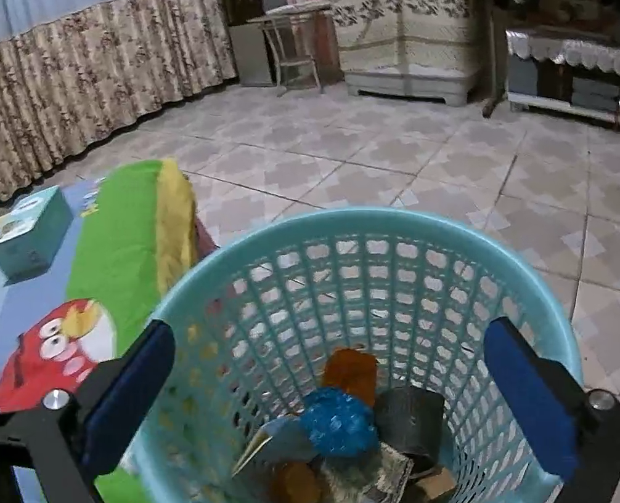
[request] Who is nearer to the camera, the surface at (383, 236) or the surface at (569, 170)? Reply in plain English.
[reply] The surface at (383, 236) is the nearer one.
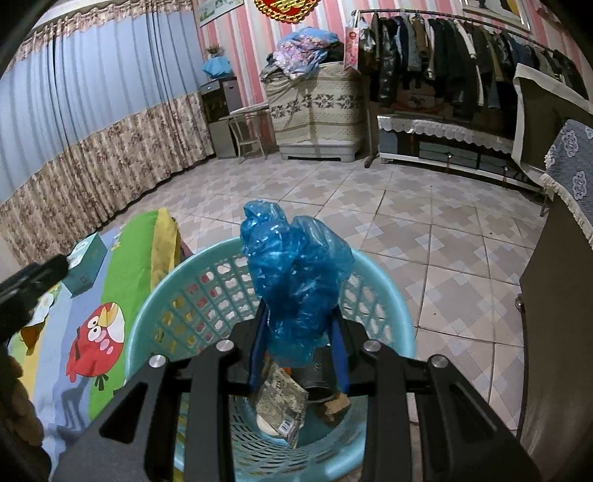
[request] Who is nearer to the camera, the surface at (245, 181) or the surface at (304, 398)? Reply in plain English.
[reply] The surface at (304, 398) is the nearer one.
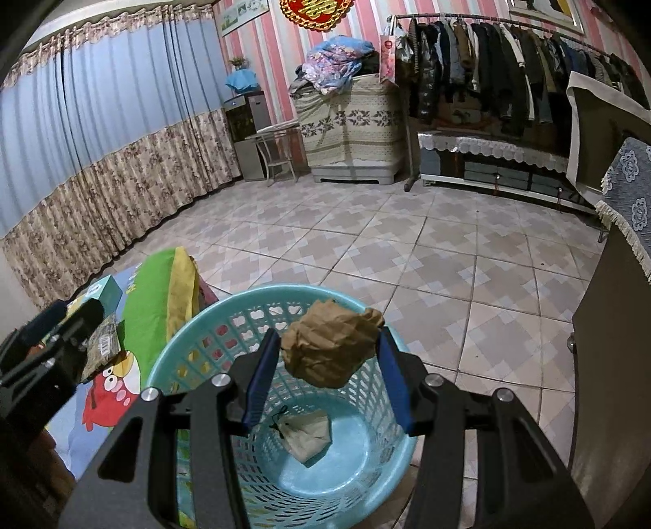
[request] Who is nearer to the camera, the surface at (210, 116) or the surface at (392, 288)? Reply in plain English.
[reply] The surface at (392, 288) is the nearer one.
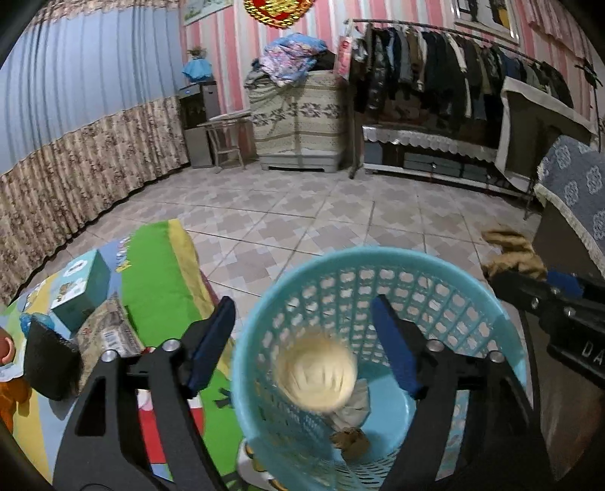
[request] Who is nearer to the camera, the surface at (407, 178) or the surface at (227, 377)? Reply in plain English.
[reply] The surface at (227, 377) is the nearer one.
